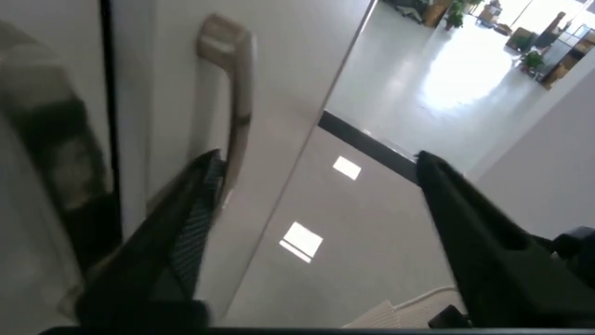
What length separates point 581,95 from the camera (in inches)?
38.88

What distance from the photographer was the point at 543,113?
1065 mm

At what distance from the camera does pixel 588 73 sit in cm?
96.0

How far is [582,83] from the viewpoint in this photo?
97.6cm

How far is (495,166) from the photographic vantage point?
1206 millimetres
